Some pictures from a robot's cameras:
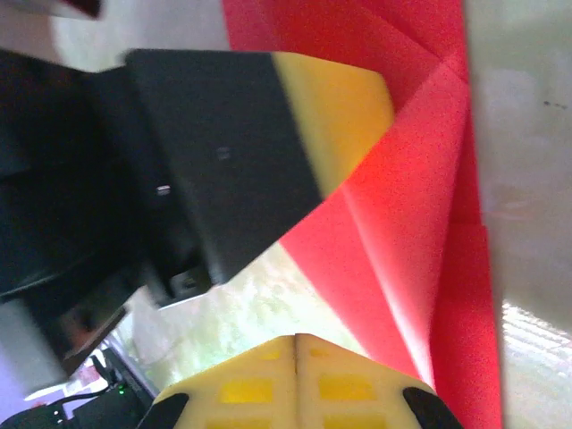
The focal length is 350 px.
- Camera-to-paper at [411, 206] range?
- Relative to the camera, the paper at [411, 206] sits at a depth of 0.110 m.
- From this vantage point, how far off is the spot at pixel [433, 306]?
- In this image, the depth of the spot at pixel [433, 306] is roughly 0.112 m.
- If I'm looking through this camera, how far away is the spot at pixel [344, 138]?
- The spot at pixel [344, 138] sits 0.087 m from the camera.
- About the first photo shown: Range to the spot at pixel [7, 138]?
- The range from the camera to the spot at pixel [7, 138] is 0.061 m.
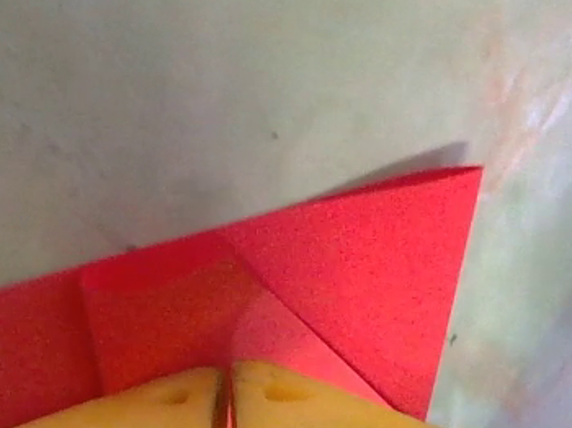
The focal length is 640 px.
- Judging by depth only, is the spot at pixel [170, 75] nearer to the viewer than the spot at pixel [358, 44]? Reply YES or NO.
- YES.
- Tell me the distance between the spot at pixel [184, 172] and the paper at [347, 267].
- From the spot at pixel [184, 172] to the paper at [347, 267] it is 0.037 m.
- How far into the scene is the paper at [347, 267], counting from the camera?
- The range from the camera to the paper at [347, 267] is 0.104 m.
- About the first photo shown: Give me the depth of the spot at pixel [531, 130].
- The distance between the lens and the spot at pixel [531, 130] is 0.083 m.
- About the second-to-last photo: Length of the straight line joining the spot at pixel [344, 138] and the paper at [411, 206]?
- The distance of the spot at pixel [344, 138] from the paper at [411, 206] is about 0.038 m.
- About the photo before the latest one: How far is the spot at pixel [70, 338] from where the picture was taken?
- Along the camera's viewing axis, the spot at pixel [70, 338] is 0.072 m out.
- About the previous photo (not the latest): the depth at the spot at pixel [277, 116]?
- Measured from the camera, the spot at pixel [277, 116] is 0.079 m away.
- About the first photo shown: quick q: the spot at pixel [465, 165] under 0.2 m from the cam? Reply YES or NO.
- YES.
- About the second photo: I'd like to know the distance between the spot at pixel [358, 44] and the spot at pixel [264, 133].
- The estimated distance from the spot at pixel [264, 133] to the spot at pixel [358, 44] is 0.020 m.
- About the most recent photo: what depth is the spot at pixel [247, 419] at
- The distance between the camera and the spot at pixel [247, 419] comes out to 0.074 m.
